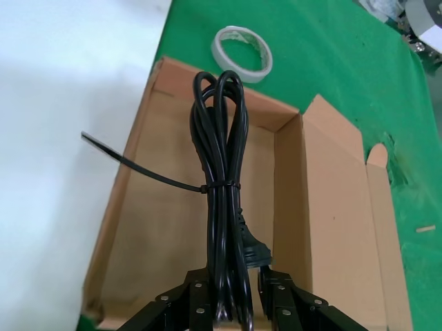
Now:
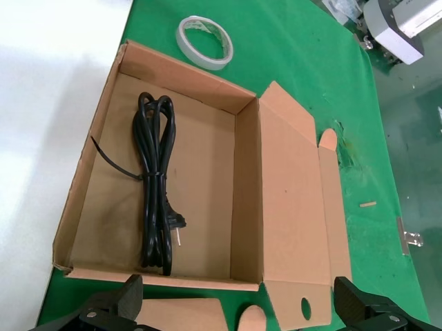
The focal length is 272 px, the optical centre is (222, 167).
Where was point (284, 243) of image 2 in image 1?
[334, 280]
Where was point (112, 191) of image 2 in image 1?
[145, 220]
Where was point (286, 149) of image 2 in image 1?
[333, 170]
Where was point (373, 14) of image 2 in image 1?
[415, 11]
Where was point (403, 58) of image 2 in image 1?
out of view
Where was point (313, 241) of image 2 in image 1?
[365, 274]
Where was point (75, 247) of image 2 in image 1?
[106, 284]
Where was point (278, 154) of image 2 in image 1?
[325, 176]
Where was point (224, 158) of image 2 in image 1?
[264, 180]
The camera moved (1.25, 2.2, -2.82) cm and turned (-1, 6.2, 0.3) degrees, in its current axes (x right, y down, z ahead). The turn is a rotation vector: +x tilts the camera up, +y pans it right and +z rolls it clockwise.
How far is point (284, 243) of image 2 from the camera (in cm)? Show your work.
Match in image 1: (334, 280)
Lens distortion: small
With the camera's turn undone = (334, 280) rotated by (1, -6.2, -0.3) degrees = (301, 270)
Parallax in y = 270 - 243 = 27 px
Pixels from centre = 270 - 167 = 103 px
Depth = (focal length · move down - pixels from centre · move ahead) / parallax = (272 · 2.2 - 103 · (-2.82)) / 27 = (598.4 - (-290.46)) / 27 = 888.86 / 27 = 32.9 cm
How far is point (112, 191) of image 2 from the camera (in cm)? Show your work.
Match in image 1: (145, 220)
Lens distortion: small
With the camera's turn undone = (145, 220) rotated by (1, -6.2, -0.3) degrees = (113, 217)
Parallax in y = 217 - 191 = 26 px
Pixels from centre = 217 - 167 = 50 px
Depth = (focal length · move down - pixels from centre · move ahead) / parallax = (272 · 2.2 - 50 · (-2.82)) / 26 = (598.4 - (-141)) / 26 = 739.4 / 26 = 28.4 cm
